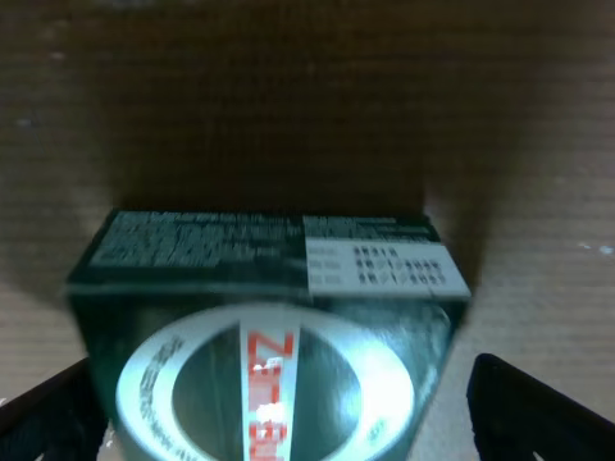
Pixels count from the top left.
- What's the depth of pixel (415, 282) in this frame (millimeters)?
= 63
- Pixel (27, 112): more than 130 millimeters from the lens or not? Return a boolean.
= false
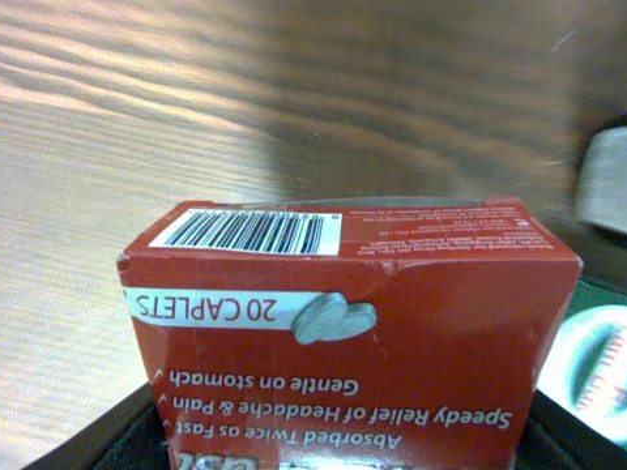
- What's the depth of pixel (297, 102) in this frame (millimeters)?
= 176
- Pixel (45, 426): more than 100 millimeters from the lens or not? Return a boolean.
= true
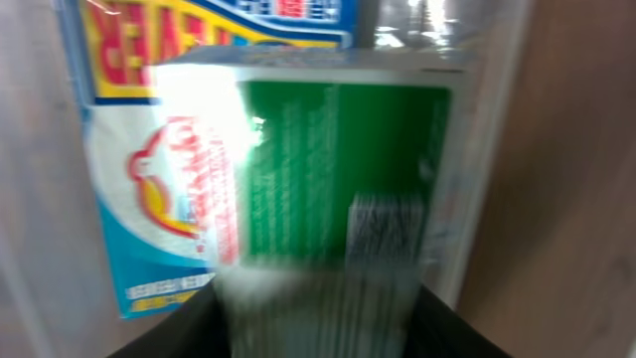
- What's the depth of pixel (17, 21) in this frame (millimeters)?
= 121
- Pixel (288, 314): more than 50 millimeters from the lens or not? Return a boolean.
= true
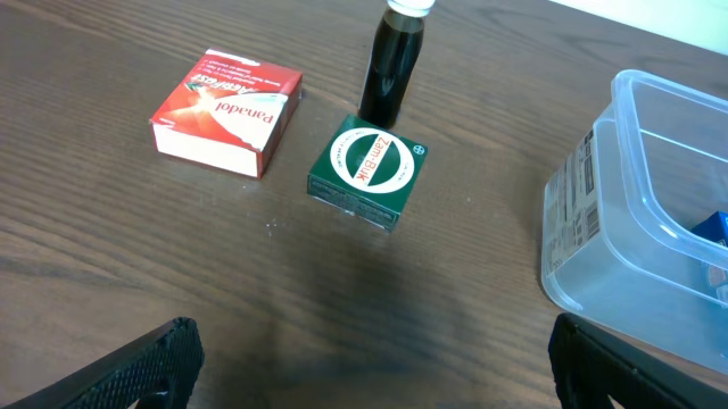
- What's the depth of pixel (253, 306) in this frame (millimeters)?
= 199
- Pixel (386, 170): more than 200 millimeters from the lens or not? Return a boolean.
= true
